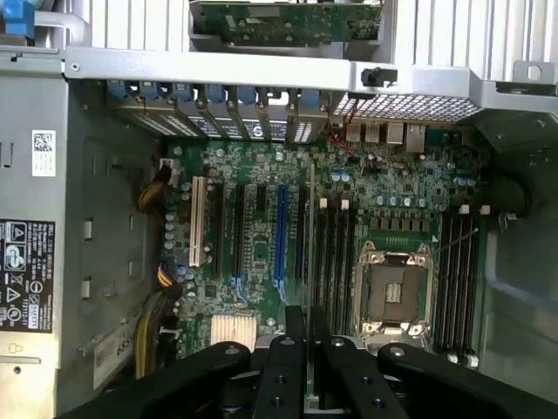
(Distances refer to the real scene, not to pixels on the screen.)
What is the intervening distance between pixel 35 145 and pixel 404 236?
0.31 metres

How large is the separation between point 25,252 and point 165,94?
0.397 feet

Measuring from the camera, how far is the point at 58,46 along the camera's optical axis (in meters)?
0.21

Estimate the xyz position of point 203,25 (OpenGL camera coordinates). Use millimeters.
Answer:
(-67, 169, -307)

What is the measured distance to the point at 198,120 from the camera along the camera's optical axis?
26.4 cm

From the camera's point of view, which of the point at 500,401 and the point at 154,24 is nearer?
the point at 500,401

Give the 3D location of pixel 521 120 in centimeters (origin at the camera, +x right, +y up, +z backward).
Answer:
(16.7, 6.4, -23.3)

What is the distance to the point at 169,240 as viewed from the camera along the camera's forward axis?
1.106ft

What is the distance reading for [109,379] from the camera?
0.26 metres

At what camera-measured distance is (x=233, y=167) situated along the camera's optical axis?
0.34m

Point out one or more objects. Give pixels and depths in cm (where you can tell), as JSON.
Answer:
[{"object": "ram", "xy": [311, 236]}, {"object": "bare metal processor socket", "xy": [390, 291], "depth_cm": 34.1}]

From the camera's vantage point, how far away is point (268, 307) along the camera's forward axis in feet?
1.11

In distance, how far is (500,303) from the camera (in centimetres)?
32.5

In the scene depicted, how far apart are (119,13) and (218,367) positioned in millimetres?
390

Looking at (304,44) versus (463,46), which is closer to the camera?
(304,44)

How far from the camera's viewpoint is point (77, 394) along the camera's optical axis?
0.713 ft

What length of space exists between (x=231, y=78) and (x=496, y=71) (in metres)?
0.32

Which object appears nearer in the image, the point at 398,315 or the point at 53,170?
the point at 53,170
